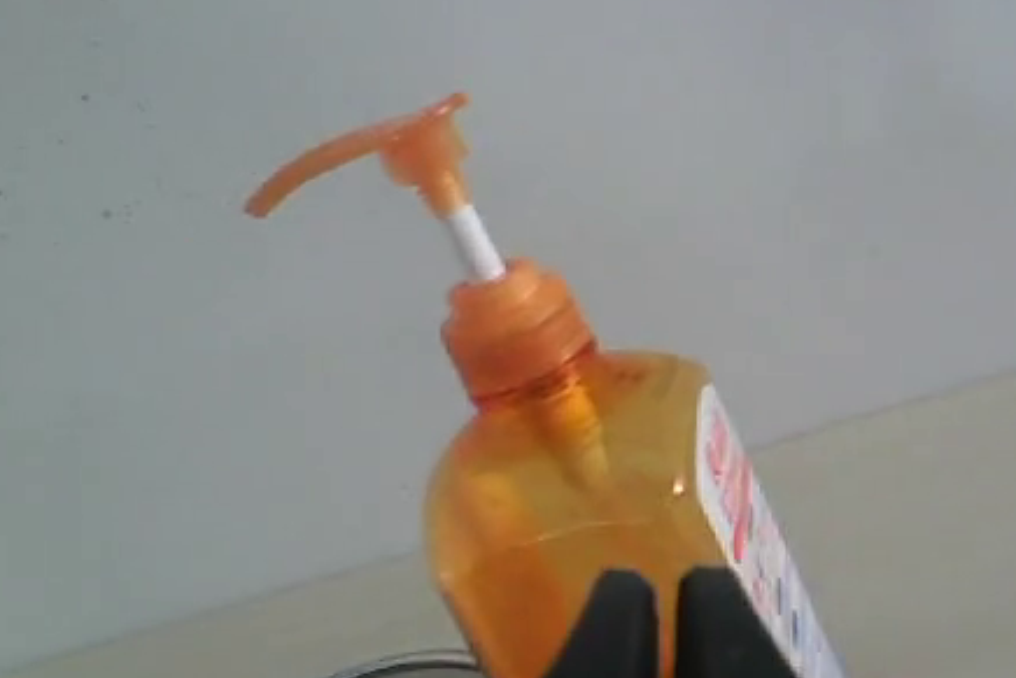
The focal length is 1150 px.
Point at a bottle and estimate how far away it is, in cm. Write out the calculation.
Position in the image: (597, 460)
Edges: (434, 579), (732, 428)
Span in pixels = √((732 - 434)² + (579 - 428)²) = 334 px
Real span ≈ 8.7 cm
Distance from the camera = focal length × real span / span in pixels = 1150 × 8.7 / 334 = 30.0 cm
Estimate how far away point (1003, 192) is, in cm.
63.7
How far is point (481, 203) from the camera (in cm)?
66.5
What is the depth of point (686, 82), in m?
0.62
